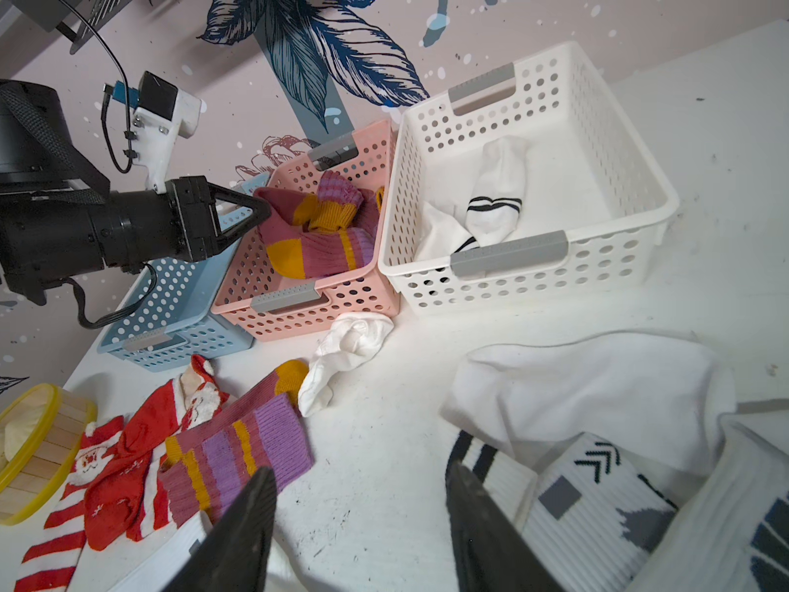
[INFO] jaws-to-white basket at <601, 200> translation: right: 24 centimetres / up: 2 centimetres / forward: 27 centimetres
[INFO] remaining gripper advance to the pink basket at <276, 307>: 24 centimetres
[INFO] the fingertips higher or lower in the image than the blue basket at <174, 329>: lower
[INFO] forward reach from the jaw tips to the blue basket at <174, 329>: 26 centimetres
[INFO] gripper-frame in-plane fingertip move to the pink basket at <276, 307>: left: 9 centimetres / down: 8 centimetres
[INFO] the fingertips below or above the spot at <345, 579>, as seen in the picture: above
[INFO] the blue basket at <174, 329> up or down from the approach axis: down
